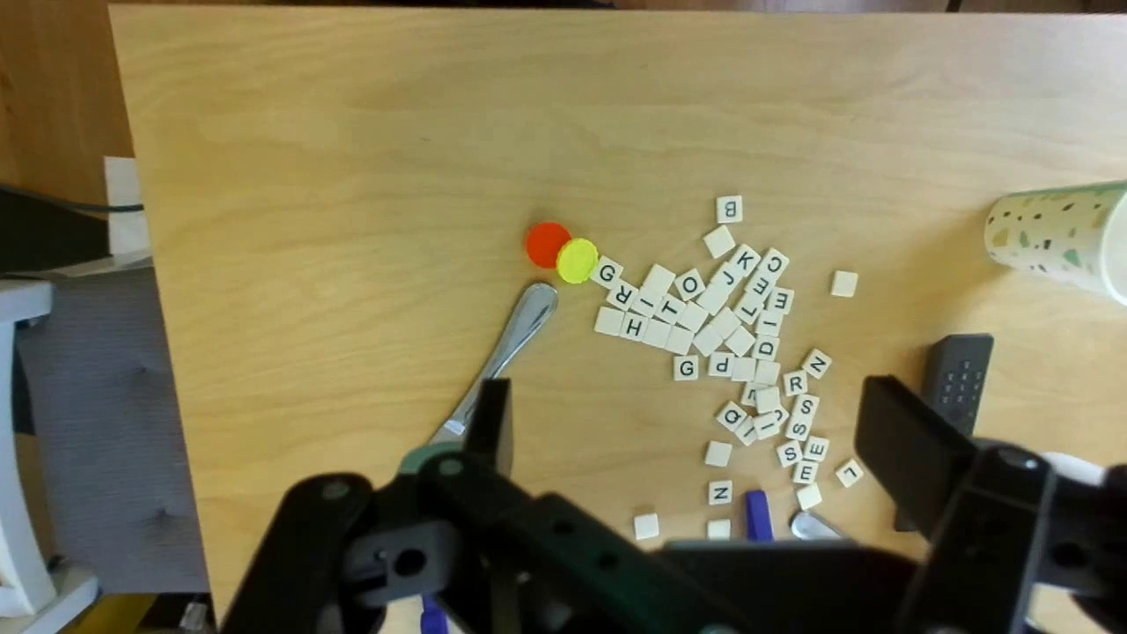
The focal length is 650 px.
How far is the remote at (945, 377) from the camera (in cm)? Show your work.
Real span ≈ 4.7 cm
Endpoints: (924, 373), (984, 386)
Span in pixels = √((984 - 924)² + (386 - 373)²) = 61 px
Depth = focal length × real span / span in pixels = 650 × 4.7 / 61 = 50.1 cm
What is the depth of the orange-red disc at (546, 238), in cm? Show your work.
Real span ≈ 3.2 cm
Endpoints: (533, 264), (555, 223)
Span in pixels = √((555 - 533)² + (264 - 223)²) = 47 px
Depth = focal length × real span / span in pixels = 650 × 3.2 / 47 = 44.3 cm
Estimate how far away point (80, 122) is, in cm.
113.4
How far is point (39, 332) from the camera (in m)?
0.708
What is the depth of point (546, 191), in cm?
44.5
